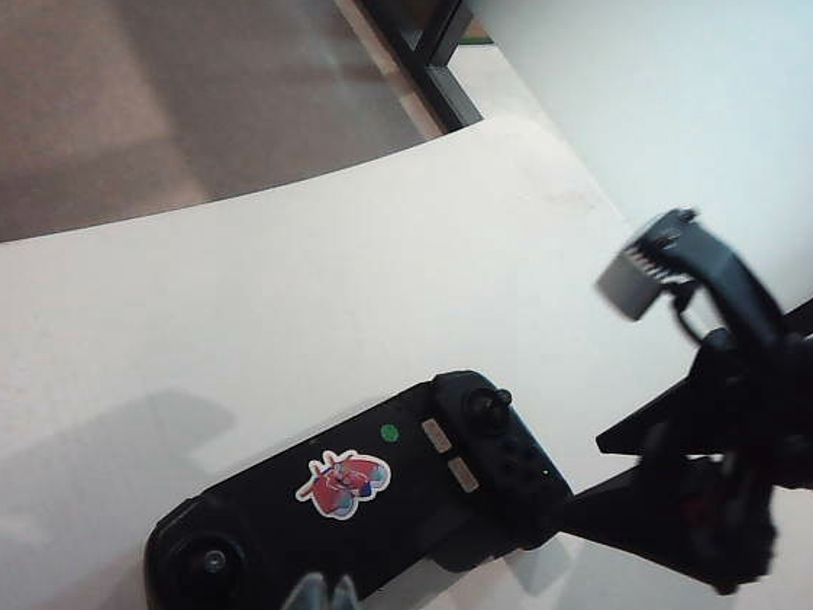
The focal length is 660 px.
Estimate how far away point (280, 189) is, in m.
0.448
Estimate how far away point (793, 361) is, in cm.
25.0
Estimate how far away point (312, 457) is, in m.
0.335
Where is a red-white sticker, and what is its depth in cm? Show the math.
Position in the image: (345, 483)
Edges: (308, 468), (374, 497)
Apparent size = √((374 - 308)² + (497 - 468)²) = 72 px
Real size ≈ 3.7 cm
Depth = focal length × real size / apparent size = 660 × 3.7 / 72 = 33.9 cm
